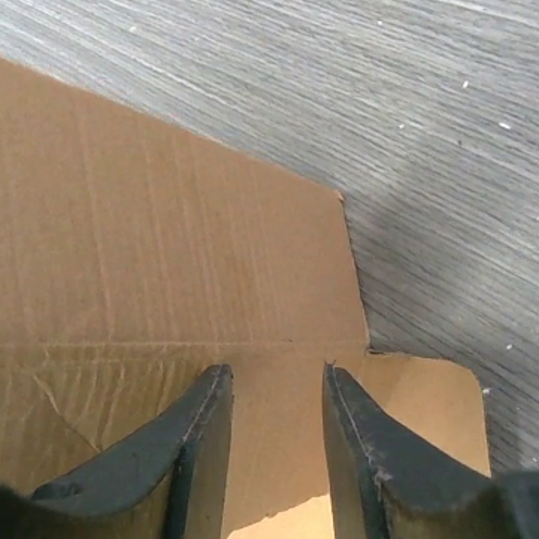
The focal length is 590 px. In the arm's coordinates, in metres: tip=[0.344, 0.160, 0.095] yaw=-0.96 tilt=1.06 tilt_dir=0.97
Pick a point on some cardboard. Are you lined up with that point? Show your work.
Cardboard: at (41, 256)
Spot straight below the gripper: (388, 368)
Gap right in the image ≈ -0.019 m
Gap up in the image ≈ 0.023 m
Image right, in the arm's axes = (cos(yaw), sin(yaw)) = (cos(-0.96), sin(-0.96)) = (0.574, -0.819)
Image up, in the arm's axes = (-sin(yaw), cos(yaw)) = (0.819, 0.574)
Move = gap right × image right + gap up × image up = -0.019 × (0.574, -0.819) + 0.023 × (0.819, 0.574) = (0.008, 0.029) m
Goal = tip + move = (0.344, 0.160) + (0.008, 0.029) = (0.352, 0.189) m
Length of the move = √(0.008² + 0.029²) = 0.030 m
Lined up (within 0.02 m)? 0.030 ≥ 0.02, so no
